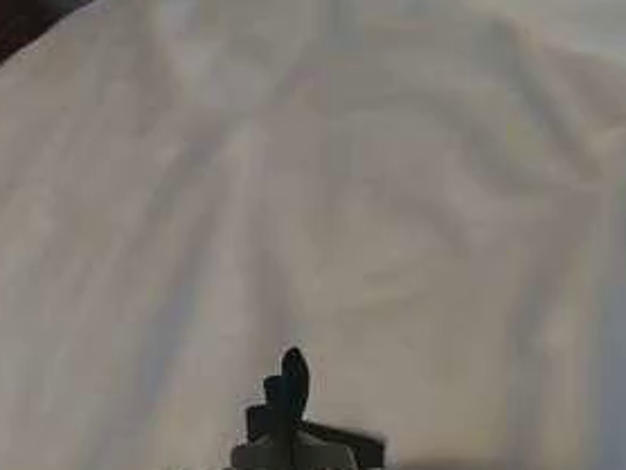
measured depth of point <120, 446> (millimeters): 457
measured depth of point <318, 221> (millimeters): 523
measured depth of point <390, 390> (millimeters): 388
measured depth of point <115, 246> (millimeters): 619
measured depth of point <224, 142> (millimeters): 666
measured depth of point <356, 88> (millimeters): 626
